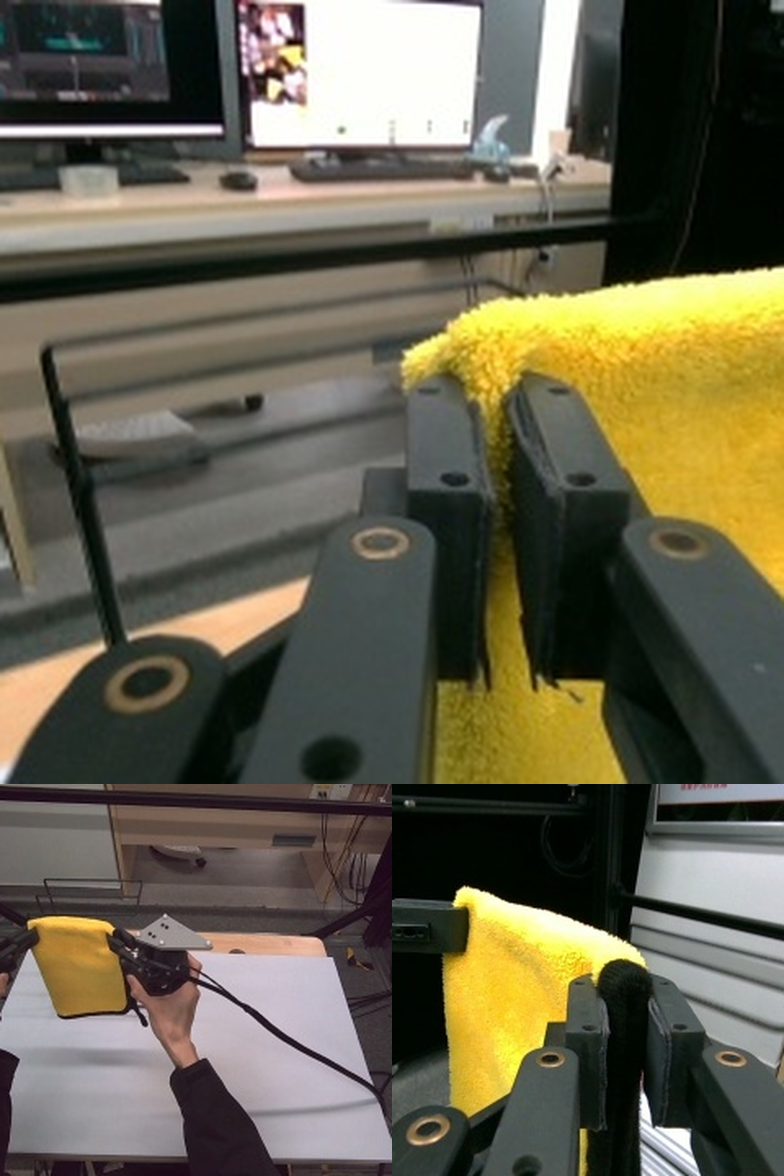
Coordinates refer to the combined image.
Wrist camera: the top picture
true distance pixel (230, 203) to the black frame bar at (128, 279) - 40 cm
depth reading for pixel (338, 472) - 186 cm
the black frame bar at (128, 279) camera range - 100 cm
